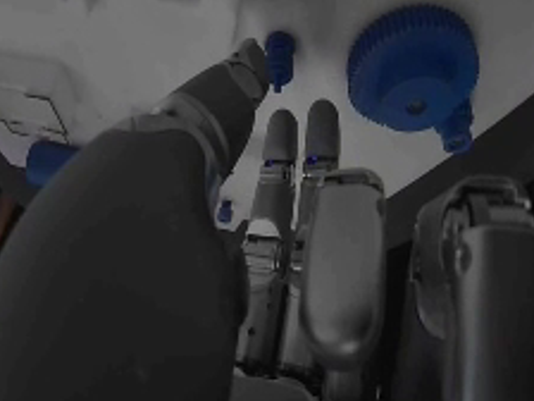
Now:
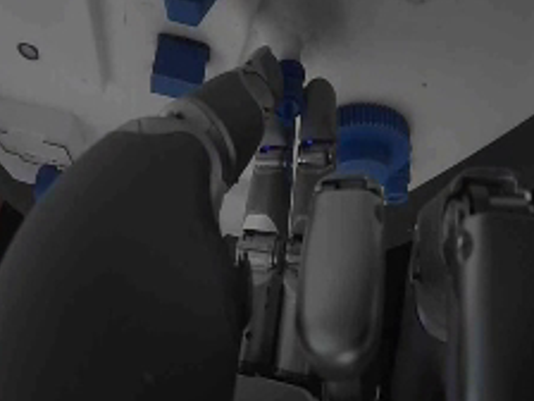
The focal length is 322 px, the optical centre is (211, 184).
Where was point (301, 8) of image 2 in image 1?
out of view
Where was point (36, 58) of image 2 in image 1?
out of view
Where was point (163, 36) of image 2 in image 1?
out of view
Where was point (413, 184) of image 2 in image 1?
[472, 132]
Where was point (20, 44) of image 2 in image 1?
out of view
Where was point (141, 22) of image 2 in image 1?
out of view
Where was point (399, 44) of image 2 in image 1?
out of view
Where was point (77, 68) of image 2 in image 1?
out of view
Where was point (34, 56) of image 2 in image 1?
out of view
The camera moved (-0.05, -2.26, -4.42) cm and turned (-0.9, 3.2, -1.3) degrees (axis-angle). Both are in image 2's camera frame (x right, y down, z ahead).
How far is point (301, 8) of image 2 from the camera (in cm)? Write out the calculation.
Match in image 1: out of view, so can't triangulate
Estimated depth ~ 11.3 cm
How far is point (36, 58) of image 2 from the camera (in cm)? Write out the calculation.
Match in image 1: out of view, so can't triangulate
Estimated depth ~ 14.6 cm
